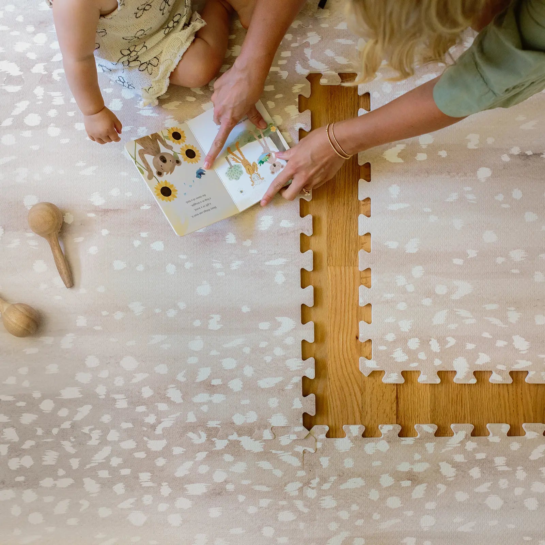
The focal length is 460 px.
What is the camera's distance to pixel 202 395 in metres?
0.93

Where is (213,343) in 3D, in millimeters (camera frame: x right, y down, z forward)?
(-121, 145, 937)

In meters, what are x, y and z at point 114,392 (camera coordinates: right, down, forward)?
(-0.32, 0.24, 0.93)

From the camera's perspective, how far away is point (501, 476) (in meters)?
0.93

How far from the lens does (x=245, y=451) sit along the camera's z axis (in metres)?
0.93

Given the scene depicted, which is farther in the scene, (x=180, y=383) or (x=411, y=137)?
(x=180, y=383)

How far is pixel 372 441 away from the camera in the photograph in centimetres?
93

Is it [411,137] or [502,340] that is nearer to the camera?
[411,137]

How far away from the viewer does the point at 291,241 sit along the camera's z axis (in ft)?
3.11

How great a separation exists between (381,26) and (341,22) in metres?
0.48

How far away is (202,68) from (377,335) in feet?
2.09

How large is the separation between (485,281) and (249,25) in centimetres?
69

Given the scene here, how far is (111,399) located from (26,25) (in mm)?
791

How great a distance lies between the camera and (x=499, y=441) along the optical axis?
93 cm

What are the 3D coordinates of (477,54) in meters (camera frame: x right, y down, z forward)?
(0.25, -0.26, 0.56)

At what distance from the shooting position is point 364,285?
95 cm

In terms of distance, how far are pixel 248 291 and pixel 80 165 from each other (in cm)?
43

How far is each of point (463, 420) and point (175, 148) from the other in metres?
0.80

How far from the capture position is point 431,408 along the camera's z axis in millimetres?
940

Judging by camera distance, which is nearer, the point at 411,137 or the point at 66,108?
the point at 411,137

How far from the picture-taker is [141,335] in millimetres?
936
